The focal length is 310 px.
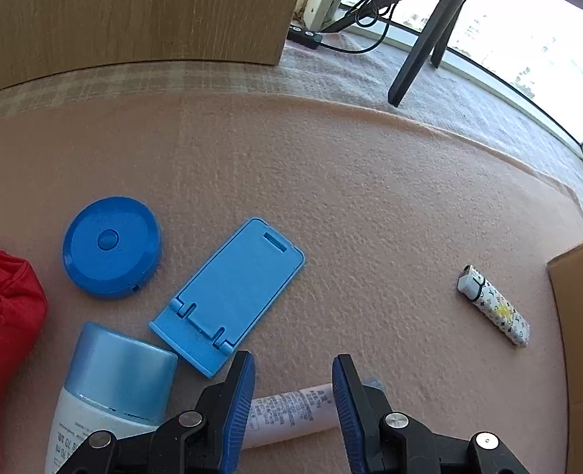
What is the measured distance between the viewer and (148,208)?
0.491 ft

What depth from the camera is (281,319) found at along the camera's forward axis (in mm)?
143

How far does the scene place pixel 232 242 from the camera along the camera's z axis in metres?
0.148

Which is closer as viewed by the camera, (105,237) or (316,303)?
(105,237)

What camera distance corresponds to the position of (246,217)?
163 millimetres

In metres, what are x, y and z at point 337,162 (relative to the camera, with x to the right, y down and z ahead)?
(0.031, -0.051, 0.202)

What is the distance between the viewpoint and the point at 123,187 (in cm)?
15.1

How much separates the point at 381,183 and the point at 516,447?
22.5 centimetres

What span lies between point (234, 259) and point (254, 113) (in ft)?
0.371

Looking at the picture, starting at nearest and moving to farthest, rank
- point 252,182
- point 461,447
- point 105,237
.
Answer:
point 461,447 < point 105,237 < point 252,182

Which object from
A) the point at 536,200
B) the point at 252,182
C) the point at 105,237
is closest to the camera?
the point at 105,237

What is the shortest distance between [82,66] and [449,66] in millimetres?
476

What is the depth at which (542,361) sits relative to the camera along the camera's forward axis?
18.3cm

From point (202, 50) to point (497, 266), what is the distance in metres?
0.298

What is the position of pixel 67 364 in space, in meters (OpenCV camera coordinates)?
(-0.103, 0.054, 0.103)

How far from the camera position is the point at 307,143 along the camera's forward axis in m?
0.203

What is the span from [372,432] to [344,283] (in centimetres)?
9.7

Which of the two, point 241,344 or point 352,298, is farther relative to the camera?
point 352,298

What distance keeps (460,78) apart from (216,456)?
0.539m

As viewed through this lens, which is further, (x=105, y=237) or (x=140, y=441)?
(x=105, y=237)

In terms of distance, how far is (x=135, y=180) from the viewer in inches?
6.10

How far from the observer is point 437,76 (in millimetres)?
356

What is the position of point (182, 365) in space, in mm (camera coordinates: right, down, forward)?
(-48, 55, 120)
